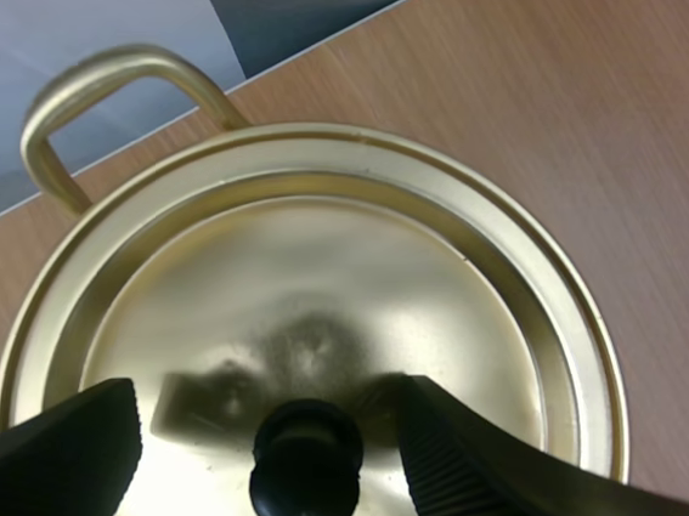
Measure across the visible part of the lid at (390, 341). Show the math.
Physical span: about 16.9 cm
Opposite edges: (8, 343), (609, 341)
Span in the image = sqrt((609 - 8)^2 + (343 - 341)^2) = 601 px
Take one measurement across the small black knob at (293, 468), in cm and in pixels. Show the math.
Physical span: about 2.4 cm
Opposite edges: (255, 465), (358, 475)
Span in the image = sqrt((358 - 255)^2 + (475 - 465)^2) = 103 px
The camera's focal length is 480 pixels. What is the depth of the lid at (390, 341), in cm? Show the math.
Depth = focal length * physical span / span in the image = 480 * 16.9 / 601 = 13.5 cm
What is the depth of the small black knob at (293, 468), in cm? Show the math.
Depth = focal length * physical span / span in the image = 480 * 2.4 / 103 = 11.2 cm
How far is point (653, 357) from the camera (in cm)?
19.6
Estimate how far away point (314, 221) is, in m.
0.14
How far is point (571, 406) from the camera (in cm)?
12.9
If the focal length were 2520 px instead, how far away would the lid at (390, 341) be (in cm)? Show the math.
Depth = focal length * physical span / span in the image = 2520 * 16.9 / 601 = 70.9 cm
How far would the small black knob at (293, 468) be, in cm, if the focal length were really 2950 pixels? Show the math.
Depth = focal length * physical span / span in the image = 2950 * 2.4 / 103 = 68.7 cm
